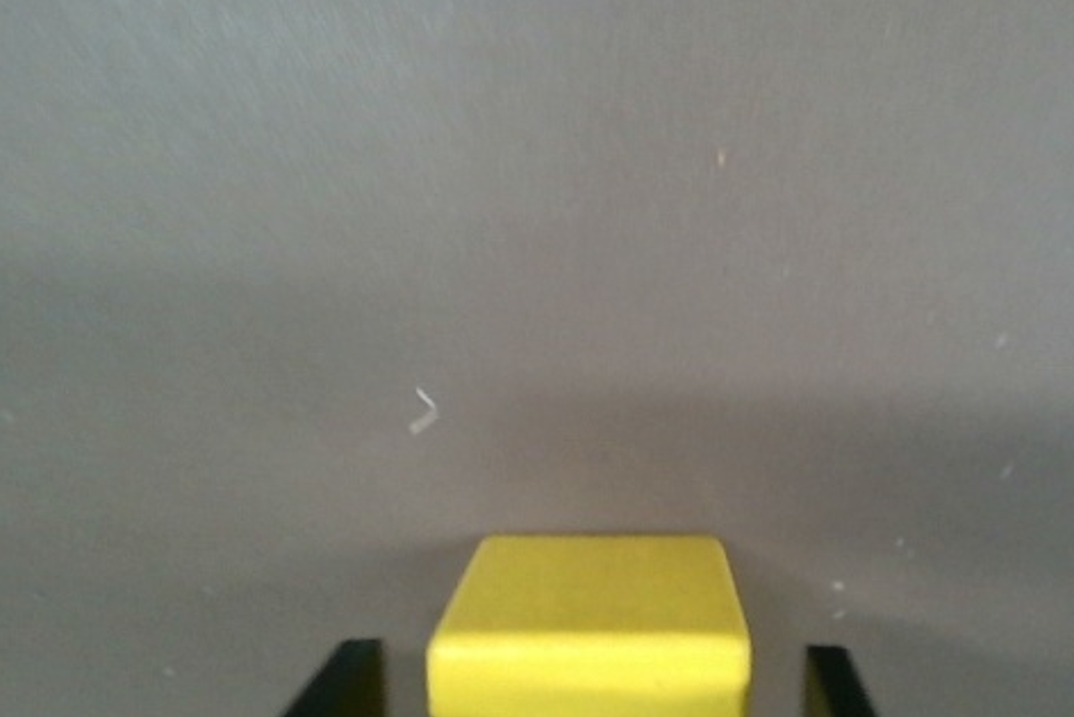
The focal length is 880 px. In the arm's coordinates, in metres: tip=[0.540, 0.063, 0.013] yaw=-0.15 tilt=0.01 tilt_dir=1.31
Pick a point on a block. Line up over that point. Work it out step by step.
Block: at (590, 654)
Going straight down, the gripper lands at: (600, 681)
Offset right in the picture ≈ 0.001 m
Offset up in the picture ≈ 0.016 m
Picture right, in the arm's axes = (cos(yaw), sin(yaw)) = (cos(-0.15), sin(-0.15)) = (0.989, -0.149)
Picture up, in the arm's axes = (-sin(yaw), cos(yaw)) = (0.149, 0.989)
Move = offset right × picture right + offset up × picture up = 0.001 × (0.989, -0.149) + 0.016 × (0.149, 0.989) = (0.003, 0.016) m
Goal = tip + move = (0.540, 0.063) + (0.003, 0.016) = (0.543, 0.079) m
Length of the move = √(0.003² + 0.016²) = 0.016 m
Lined up before the move (within 0.02 m)? 0.016 < 0.02, so yes
